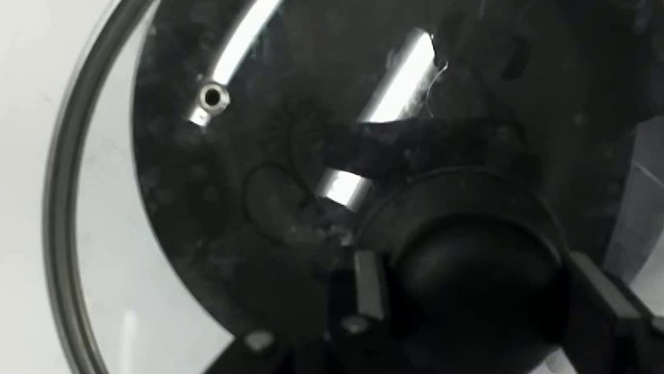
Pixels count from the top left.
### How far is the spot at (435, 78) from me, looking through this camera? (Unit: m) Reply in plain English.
Maybe 0.211 m.

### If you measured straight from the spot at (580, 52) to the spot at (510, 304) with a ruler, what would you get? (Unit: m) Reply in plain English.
It's about 0.099 m.

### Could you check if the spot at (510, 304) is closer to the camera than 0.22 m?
yep

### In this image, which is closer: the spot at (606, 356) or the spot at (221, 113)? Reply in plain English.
The spot at (606, 356) sits closer.

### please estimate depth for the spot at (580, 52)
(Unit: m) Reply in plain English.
0.207 m or so.

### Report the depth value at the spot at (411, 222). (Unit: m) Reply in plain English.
Its depth is about 0.166 m.

